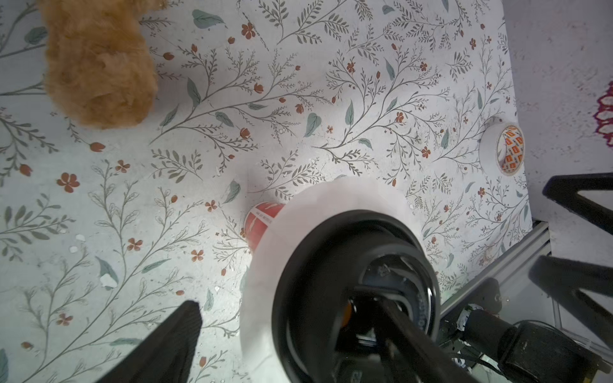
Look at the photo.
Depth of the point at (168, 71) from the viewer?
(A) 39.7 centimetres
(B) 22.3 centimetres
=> (B) 22.3 centimetres
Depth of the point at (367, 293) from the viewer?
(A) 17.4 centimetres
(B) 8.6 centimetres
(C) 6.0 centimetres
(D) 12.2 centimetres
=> (B) 8.6 centimetres
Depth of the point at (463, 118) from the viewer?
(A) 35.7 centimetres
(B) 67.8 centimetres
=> (A) 35.7 centimetres
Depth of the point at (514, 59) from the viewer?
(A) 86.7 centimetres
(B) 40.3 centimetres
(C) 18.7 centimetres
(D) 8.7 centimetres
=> (B) 40.3 centimetres
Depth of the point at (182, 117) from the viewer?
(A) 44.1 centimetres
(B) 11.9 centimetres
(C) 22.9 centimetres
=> (C) 22.9 centimetres
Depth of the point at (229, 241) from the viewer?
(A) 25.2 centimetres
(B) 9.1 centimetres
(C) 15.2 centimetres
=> (A) 25.2 centimetres
